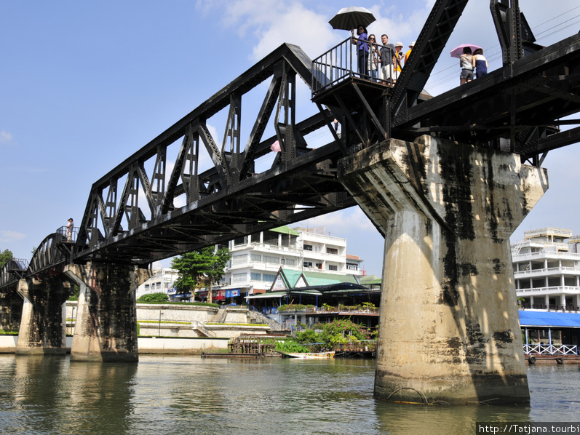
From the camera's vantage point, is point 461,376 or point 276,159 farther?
point 276,159

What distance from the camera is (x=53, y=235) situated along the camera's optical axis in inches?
2091

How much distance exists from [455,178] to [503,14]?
5313mm

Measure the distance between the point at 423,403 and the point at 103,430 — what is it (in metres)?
8.17

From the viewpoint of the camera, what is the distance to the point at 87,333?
141 ft

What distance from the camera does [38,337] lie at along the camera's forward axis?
5992 centimetres

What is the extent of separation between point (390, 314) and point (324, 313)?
53.5m

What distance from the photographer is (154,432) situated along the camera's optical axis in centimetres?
1369

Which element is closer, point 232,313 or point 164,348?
point 164,348

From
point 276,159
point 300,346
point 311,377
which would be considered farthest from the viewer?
point 300,346

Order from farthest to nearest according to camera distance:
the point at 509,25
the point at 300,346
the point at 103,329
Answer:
the point at 300,346 > the point at 103,329 > the point at 509,25

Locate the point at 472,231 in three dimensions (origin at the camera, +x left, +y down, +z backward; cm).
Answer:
(-534, 41, -1735)

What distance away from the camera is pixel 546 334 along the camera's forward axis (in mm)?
75241

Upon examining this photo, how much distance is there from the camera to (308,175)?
21.2 m

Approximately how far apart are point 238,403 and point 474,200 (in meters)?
9.90

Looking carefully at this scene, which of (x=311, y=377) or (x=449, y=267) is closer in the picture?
(x=449, y=267)

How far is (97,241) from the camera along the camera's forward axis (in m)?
40.6

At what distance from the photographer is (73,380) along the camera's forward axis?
2862 centimetres

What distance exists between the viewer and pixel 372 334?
62368mm

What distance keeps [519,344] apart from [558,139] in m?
6.54

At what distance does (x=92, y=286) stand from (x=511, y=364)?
3423cm

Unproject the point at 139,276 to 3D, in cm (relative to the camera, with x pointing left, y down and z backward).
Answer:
(1193, 464, -4663)

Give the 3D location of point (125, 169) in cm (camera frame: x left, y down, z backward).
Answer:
(1015, -299, -3634)
